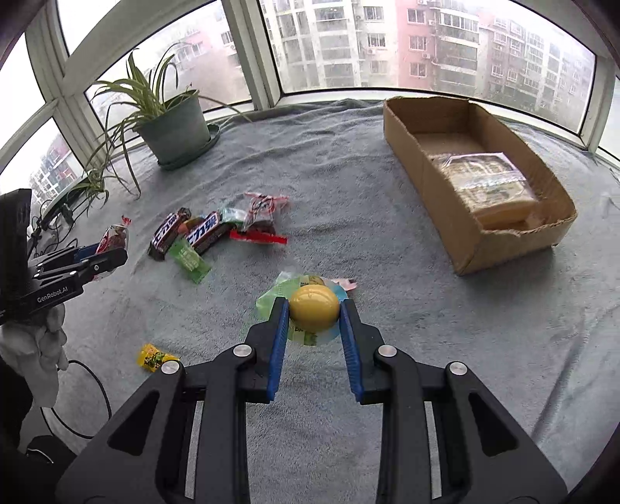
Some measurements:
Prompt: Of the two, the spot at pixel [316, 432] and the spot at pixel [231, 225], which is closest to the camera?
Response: spot at pixel [316, 432]

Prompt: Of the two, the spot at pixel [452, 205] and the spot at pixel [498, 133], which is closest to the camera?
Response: spot at pixel [452, 205]

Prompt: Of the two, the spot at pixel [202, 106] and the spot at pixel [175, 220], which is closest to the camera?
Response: spot at pixel [175, 220]

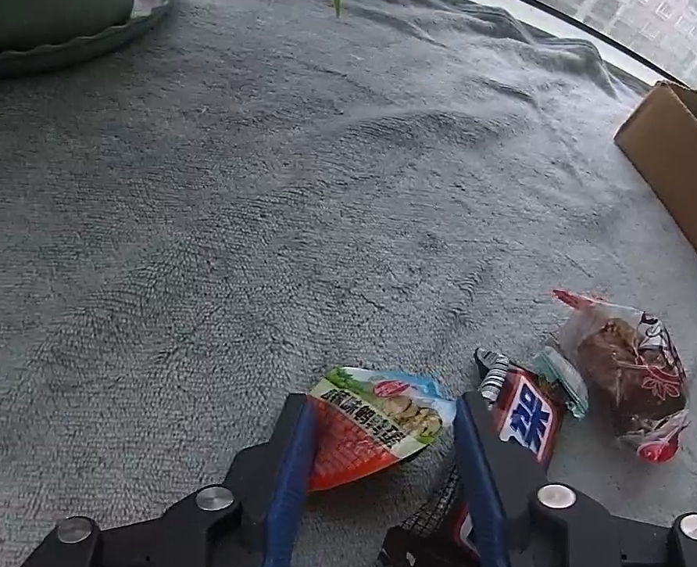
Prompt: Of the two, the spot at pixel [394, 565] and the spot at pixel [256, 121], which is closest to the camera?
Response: spot at pixel [394, 565]

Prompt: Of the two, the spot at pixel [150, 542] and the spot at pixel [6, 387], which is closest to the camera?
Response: spot at pixel [150, 542]

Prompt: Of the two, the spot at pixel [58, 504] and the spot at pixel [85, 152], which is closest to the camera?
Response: spot at pixel [58, 504]

